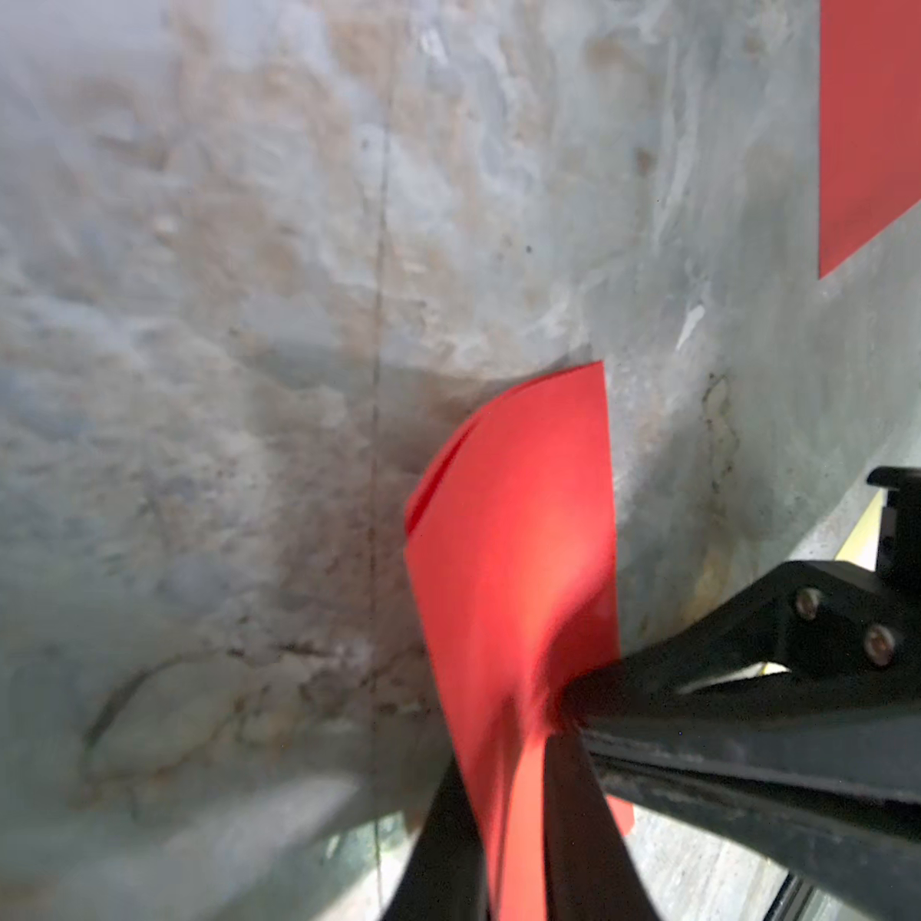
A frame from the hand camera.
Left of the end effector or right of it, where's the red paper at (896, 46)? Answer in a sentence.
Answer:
Aligning the TCP with the red paper at (896, 46) requires a shift to the right.
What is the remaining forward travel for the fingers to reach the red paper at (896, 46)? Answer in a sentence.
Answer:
In the gripper's forward direction, the gap from the tips to the red paper at (896, 46) measures 11.9 cm.
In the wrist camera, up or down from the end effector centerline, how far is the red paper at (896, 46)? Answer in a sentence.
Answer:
According to the wrist camera, the red paper at (896, 46) sits relative to the claw's center line at 12.2 cm up.
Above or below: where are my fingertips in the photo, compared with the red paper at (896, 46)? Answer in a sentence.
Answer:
In the photo, the fingertips are below the red paper at (896, 46).
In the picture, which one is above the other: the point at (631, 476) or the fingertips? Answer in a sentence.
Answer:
In the picture, the point at (631, 476) is above the fingertips.
